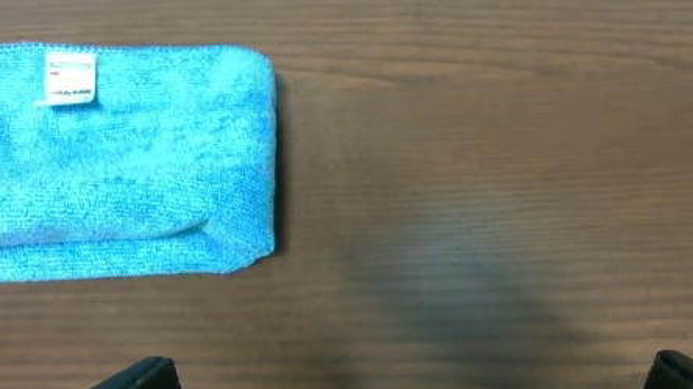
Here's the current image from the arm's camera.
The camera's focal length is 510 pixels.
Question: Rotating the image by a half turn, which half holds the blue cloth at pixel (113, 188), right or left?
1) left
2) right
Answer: 2

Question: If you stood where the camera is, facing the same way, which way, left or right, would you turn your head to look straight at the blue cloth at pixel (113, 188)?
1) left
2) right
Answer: 1

